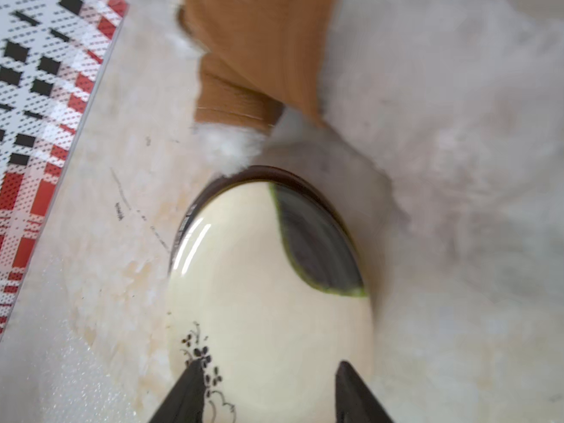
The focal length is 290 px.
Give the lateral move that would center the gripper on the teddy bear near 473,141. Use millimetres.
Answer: 58 millimetres to the right.
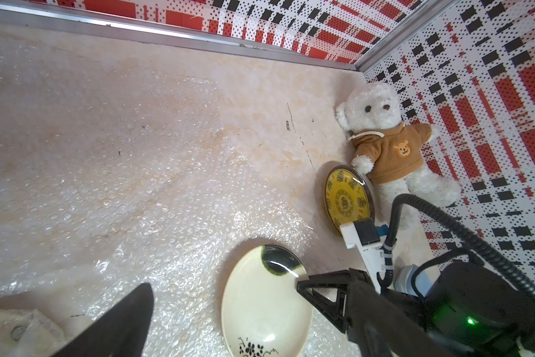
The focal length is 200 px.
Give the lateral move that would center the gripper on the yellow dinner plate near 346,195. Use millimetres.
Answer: 207 millimetres to the right.
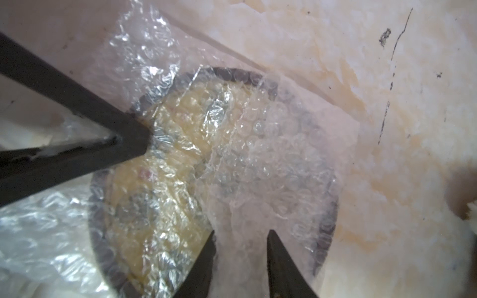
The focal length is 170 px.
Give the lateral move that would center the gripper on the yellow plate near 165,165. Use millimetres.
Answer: 52 millimetres to the left.
